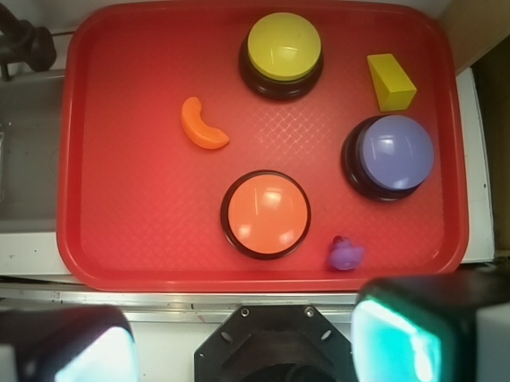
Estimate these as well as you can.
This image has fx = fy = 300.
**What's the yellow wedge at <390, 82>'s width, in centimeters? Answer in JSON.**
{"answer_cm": 3.6}

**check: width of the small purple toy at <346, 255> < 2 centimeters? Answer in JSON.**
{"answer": false}

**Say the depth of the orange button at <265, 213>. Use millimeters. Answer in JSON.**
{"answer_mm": 274}

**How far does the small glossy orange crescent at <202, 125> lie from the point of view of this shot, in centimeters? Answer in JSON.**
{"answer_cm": 30.1}

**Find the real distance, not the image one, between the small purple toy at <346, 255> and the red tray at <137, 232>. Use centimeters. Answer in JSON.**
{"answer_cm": 21.2}

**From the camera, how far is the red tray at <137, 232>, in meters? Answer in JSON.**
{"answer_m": 0.305}

